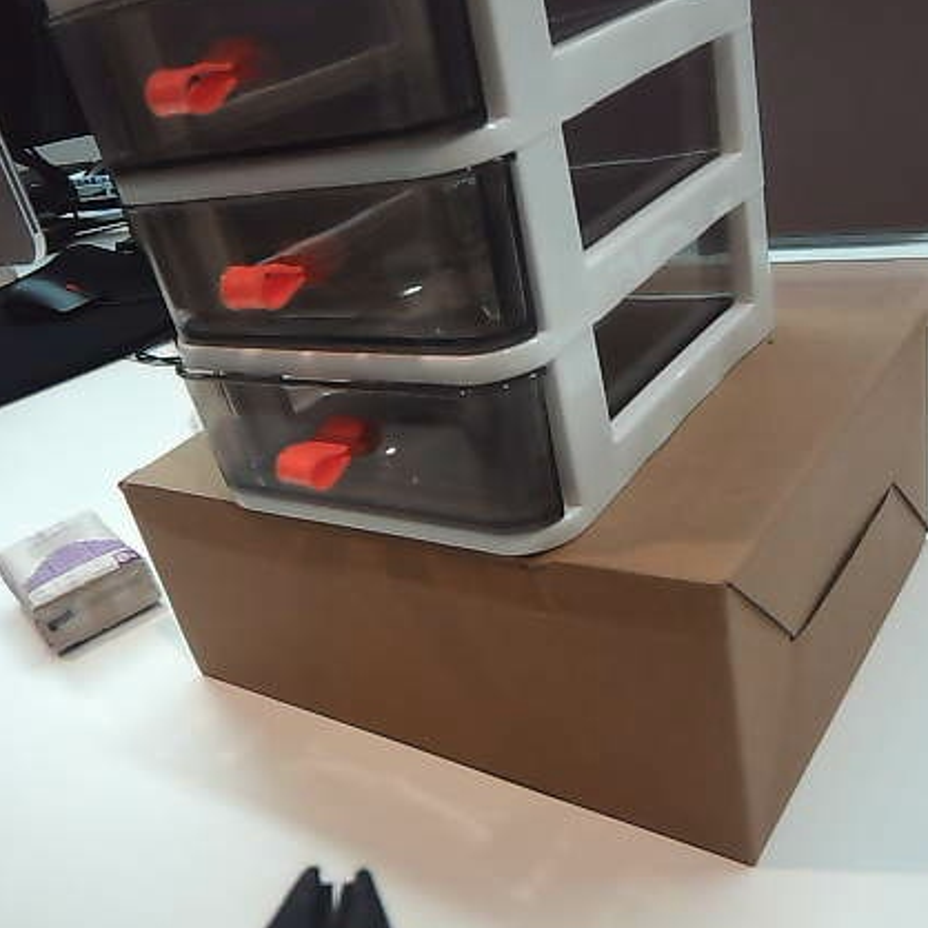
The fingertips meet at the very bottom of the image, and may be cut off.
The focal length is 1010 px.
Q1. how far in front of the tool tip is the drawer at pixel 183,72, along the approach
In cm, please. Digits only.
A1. 19.7

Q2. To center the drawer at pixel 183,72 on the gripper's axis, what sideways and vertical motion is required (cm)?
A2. left 5.5 / up 4.6

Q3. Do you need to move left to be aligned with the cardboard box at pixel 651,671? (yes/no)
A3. No.

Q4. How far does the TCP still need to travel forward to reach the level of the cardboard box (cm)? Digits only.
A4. 14.1

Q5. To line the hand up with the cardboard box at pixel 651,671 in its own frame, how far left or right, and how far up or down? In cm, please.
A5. right 6.2 / down 8.9

